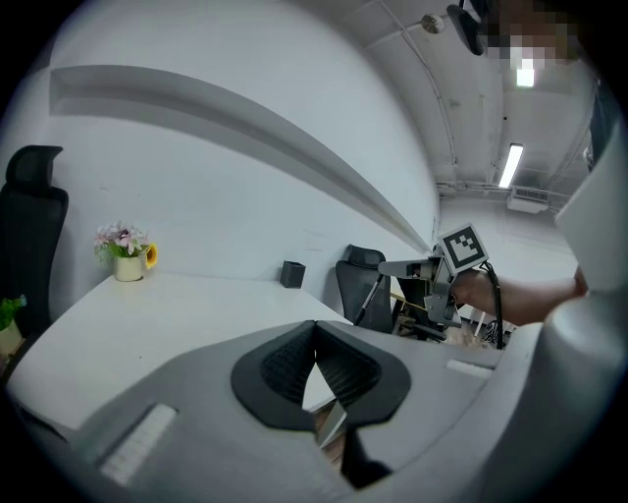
### Say the depth of the spot at pixel column 395, row 294. Answer in a sentence.
From where the picture was taken, the spot at pixel column 395, row 294 is about 113.4 centimetres away.

### Measure how far the spot at pixel column 370, row 281 and the spot at pixel column 378, row 292 are from each other. Answer in a sentence.
The distance of the spot at pixel column 370, row 281 from the spot at pixel column 378, row 292 is about 10.4 centimetres.

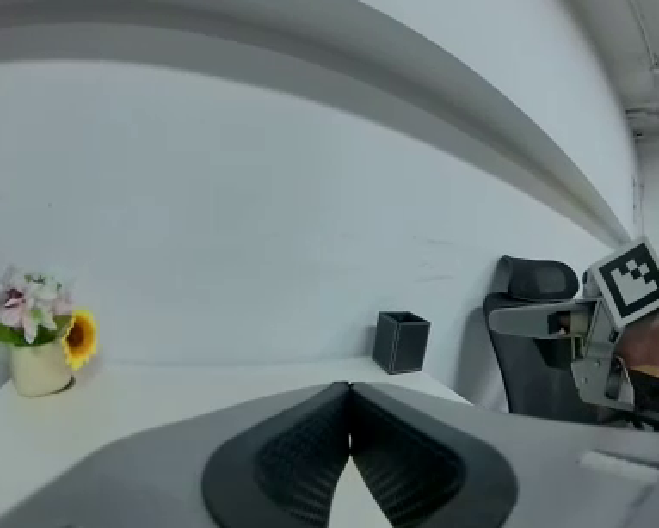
### Say the depth of the spot at pixel column 310, row 377. Answer in a sentence.
From where the picture was taken, the spot at pixel column 310, row 377 is about 48.6 centimetres away.

### Measure how far the spot at pixel column 210, row 191 and the spot at pixel column 351, row 179 are from each other. Answer in a sentence.
The distance of the spot at pixel column 210, row 191 from the spot at pixel column 351, row 179 is about 29.3 centimetres.

